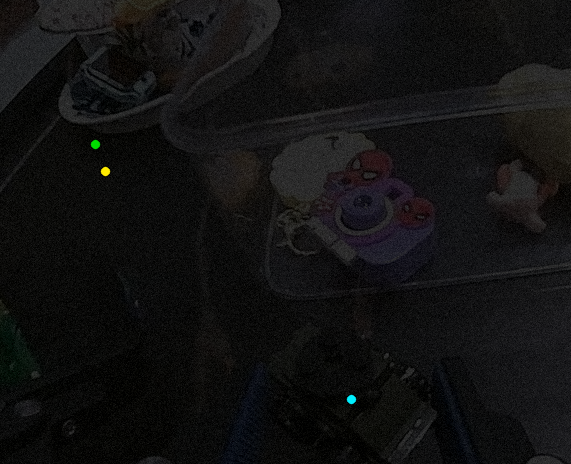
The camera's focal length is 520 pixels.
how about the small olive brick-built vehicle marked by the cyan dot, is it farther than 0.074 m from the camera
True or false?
true
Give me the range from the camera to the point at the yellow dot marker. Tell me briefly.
Depth: 0.362 m.
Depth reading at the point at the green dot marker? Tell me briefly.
Maybe 0.398 m.
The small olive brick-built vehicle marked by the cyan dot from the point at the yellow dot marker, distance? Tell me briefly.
About 0.309 m.
